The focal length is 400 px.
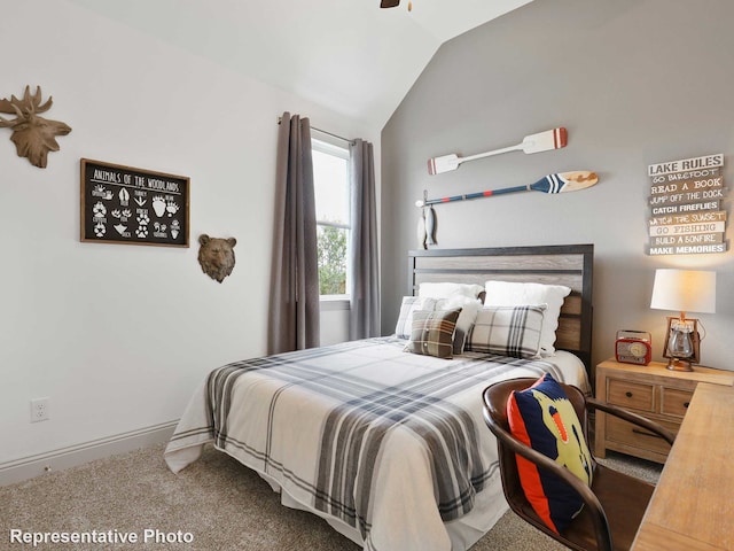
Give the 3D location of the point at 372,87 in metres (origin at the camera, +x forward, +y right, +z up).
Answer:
(3.75, 0.05, 1.75)

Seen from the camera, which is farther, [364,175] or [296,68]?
[364,175]

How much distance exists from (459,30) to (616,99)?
1.52 m

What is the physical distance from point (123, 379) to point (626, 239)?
344 centimetres

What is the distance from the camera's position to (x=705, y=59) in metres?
2.46

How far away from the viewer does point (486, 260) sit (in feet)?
10.9

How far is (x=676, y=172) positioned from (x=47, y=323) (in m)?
3.86

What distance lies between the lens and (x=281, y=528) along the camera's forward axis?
1.75 m

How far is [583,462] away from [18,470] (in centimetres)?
272

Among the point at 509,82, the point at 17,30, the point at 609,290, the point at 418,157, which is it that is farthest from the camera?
the point at 418,157

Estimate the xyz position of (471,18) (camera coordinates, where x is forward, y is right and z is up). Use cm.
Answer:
(339, 89, 216)

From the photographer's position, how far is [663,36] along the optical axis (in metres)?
2.60

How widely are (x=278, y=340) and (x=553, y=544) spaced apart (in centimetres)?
225

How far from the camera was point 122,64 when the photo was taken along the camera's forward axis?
2.51 meters

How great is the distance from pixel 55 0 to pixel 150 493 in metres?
2.72

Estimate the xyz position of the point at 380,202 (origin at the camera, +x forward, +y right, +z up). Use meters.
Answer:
(4.27, 0.14, 0.77)

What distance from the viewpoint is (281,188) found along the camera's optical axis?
10.7 feet

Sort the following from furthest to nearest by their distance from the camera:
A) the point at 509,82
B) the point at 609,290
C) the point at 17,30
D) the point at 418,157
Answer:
the point at 418,157 → the point at 509,82 → the point at 609,290 → the point at 17,30

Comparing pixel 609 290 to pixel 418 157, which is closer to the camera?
pixel 609 290

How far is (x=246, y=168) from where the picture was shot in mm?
3148

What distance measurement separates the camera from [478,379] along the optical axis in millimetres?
2031

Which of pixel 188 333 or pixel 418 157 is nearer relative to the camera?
pixel 188 333

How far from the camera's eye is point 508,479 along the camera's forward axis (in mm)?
1217
